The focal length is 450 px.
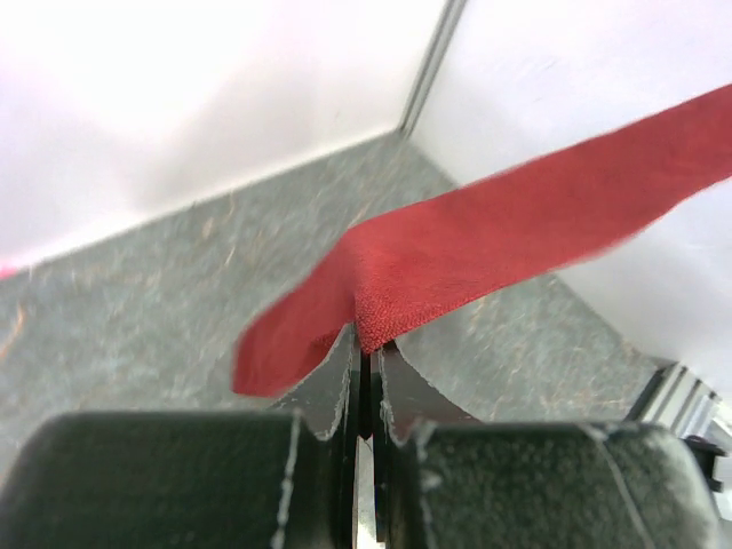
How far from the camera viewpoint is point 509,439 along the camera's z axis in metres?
0.033

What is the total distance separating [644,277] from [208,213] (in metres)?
0.761

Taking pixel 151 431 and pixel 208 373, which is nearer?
pixel 151 431

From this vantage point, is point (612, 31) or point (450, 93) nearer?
point (612, 31)

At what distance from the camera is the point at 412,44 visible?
837 mm

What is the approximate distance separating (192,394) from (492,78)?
0.738m

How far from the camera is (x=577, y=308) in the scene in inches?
32.76

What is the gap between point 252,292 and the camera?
668mm

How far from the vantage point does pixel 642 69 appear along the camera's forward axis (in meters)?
0.661

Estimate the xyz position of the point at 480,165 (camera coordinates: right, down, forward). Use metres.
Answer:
(0.226, -0.232, 0.936)

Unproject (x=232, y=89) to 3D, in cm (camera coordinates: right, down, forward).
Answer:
(-20.0, -26.7, 63.8)

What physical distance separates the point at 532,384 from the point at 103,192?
0.693 metres

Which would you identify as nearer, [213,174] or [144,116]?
[144,116]

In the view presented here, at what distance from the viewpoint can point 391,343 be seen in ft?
0.393

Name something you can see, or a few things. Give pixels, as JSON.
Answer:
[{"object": "napkin", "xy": [515, 229]}]

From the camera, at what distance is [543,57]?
0.752 meters

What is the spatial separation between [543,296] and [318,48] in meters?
0.574

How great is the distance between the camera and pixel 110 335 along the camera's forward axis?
1.888 ft
